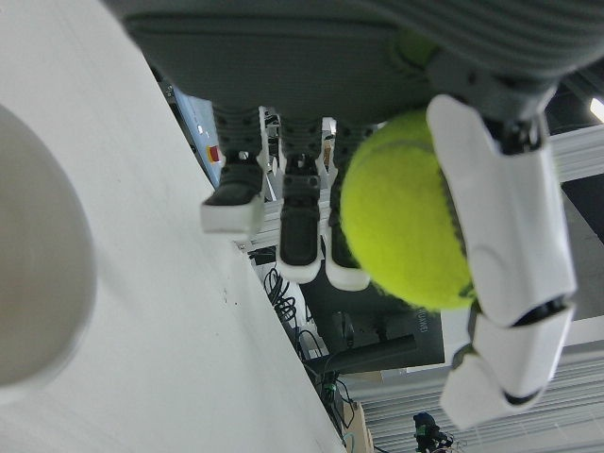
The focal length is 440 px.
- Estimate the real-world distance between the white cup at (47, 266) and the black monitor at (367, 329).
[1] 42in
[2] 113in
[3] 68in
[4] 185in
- 1
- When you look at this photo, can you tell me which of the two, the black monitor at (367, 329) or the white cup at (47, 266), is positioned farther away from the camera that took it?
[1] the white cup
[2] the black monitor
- 2
